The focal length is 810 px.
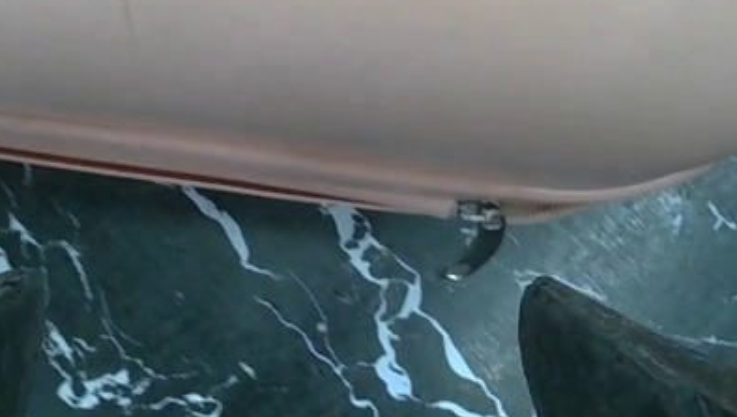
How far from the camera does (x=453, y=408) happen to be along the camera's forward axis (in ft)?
1.178

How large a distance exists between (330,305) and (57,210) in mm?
128

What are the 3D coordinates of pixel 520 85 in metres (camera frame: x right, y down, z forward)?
(0.026, -0.021, 0.140)

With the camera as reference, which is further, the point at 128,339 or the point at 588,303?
the point at 128,339

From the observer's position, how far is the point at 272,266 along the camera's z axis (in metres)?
0.355

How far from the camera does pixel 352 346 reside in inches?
14.04

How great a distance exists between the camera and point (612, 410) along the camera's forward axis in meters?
0.111

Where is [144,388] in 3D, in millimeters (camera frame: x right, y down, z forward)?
(-98, 79, 349)

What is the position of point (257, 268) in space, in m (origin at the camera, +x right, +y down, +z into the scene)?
(-0.050, 0.026, 0.355)

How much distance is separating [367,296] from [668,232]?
0.136 metres

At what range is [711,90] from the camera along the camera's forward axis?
0.143 meters

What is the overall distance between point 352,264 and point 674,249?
14.2 cm

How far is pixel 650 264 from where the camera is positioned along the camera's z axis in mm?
369

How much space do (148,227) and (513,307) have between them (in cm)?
16.4

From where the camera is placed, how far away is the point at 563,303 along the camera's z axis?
0.131 meters

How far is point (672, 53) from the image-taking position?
0.137 metres

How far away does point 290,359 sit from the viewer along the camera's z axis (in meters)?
0.354

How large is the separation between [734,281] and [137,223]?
0.264 m

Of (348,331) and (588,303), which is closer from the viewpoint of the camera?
(588,303)

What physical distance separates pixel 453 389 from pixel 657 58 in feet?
0.804

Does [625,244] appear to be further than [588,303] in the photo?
Yes
